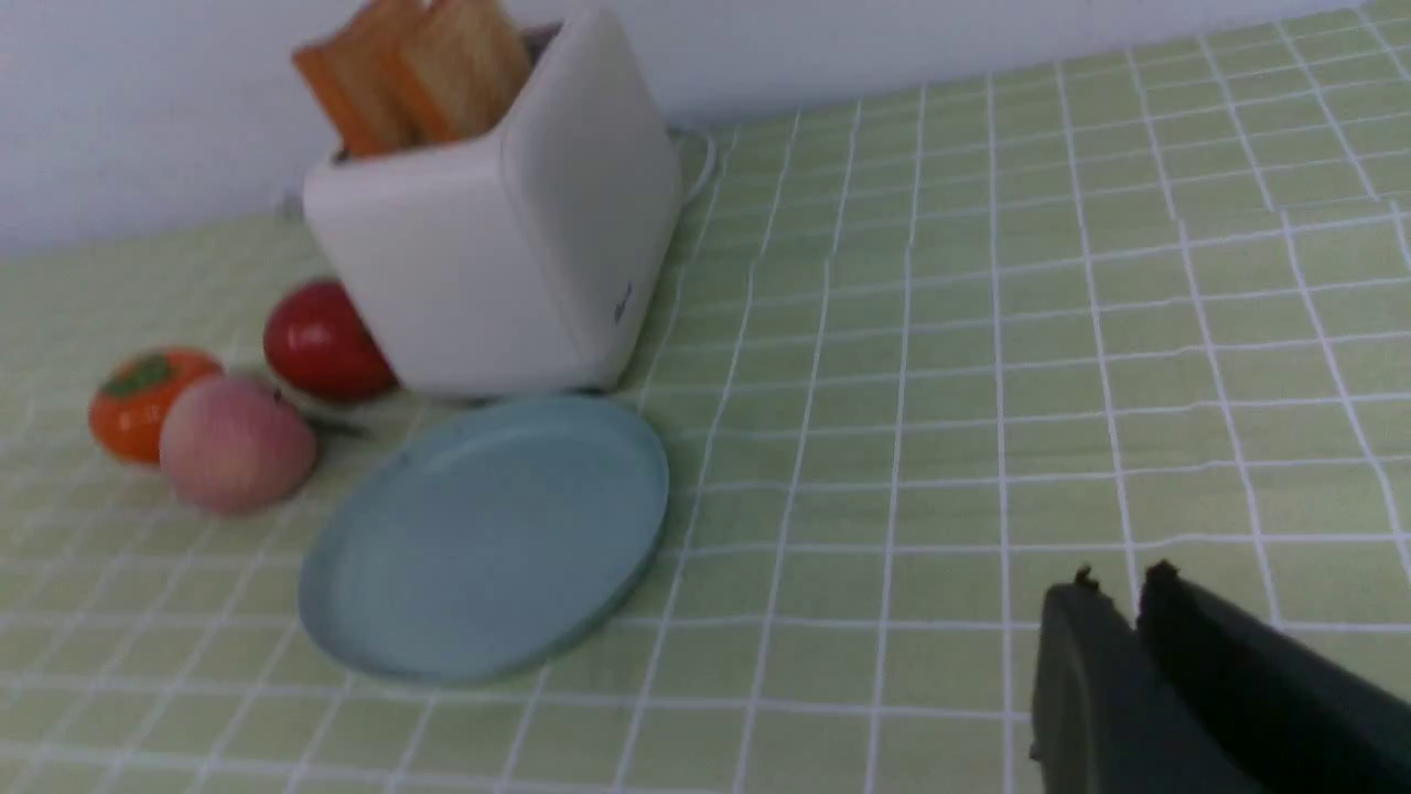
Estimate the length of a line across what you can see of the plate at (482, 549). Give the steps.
Physical size ~ 18.4 cm
Edge pixels: (315, 644), (662, 446)
Size in pixels = sqrt((662 - 315)**2 + (644 - 446)**2) = 400 px
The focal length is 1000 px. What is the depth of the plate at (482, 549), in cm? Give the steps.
Distance from the camera = focal length * physical size / size in pixels = 1000 * 18.4 / 400 = 46.0 cm
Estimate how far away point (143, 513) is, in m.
0.604
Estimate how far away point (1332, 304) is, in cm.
47.0
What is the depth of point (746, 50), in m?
0.775
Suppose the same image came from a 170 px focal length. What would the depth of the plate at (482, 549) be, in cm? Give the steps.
Distance from the camera = focal length * physical size / size in pixels = 170 * 18.4 / 400 = 7.8 cm
